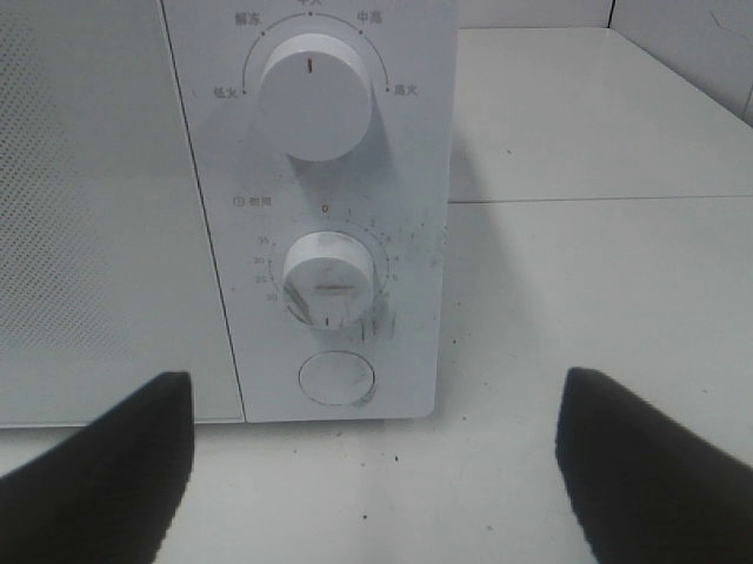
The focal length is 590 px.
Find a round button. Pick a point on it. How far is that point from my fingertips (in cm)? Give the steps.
Where the fingertips would meet: pixel (377, 410), depth ≈ 12.0 cm
Round button: pixel (338, 378), depth ≈ 27.8 cm
Ahead = object depth - fingertip depth = 27.8 - 12.0 = 15.8 cm
Right of the fingertips ≈ -1.8 cm
Down from the fingertips ≈ 2.6 cm
Straight-line distance = √(ahead² + right² + down²) = √(15.8² + (-1.8)² + 2.6²) = 16.1 cm
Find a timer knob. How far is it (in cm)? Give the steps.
Pixel: (331, 275)
Opposite edges: (328, 232), (328, 329)
Size in the image = 329 - 232 = 97 px
Actual size ≈ 4.1 cm
Depth = focal length × actual size / size in the image = 590 × 4.1 / 97 = 24.9 cm
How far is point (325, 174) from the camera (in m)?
0.22
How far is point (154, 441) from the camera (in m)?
0.10
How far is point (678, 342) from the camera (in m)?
0.37
